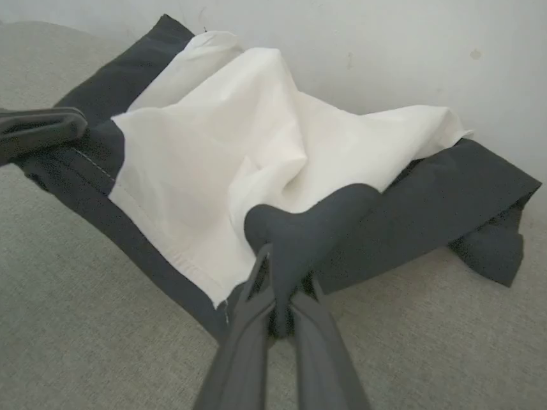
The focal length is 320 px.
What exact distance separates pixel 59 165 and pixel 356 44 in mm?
300

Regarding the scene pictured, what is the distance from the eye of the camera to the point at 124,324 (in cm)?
18.7

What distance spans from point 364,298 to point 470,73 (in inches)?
9.54

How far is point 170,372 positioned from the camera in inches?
6.74

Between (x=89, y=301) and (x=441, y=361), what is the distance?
215 mm

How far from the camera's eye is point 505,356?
174 mm

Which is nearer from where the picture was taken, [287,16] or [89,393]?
[89,393]

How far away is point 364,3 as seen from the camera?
11.67 inches

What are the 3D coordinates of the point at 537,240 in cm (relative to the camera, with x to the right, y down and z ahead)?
(19.6, 2.6, 22.3)

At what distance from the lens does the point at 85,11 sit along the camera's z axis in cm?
53.9

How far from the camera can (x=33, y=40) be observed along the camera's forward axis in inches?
17.44

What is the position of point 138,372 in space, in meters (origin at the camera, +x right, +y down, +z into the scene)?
(-0.075, 0.092, 0.172)

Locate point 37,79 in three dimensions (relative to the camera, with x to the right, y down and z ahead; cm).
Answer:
(-27.6, -14.7, 36.8)

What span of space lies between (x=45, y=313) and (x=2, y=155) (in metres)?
0.112

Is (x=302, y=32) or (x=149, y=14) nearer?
(x=302, y=32)

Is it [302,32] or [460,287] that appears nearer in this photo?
[460,287]

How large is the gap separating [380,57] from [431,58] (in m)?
0.051

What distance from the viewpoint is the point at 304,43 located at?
362 millimetres

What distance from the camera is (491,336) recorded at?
181 millimetres

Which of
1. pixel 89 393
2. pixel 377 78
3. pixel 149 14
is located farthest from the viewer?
pixel 149 14

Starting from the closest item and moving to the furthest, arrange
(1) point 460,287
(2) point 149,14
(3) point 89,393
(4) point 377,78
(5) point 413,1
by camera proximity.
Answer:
(3) point 89,393 < (1) point 460,287 < (5) point 413,1 < (4) point 377,78 < (2) point 149,14

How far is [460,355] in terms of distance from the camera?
6.90 inches

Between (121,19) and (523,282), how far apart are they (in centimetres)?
61.6
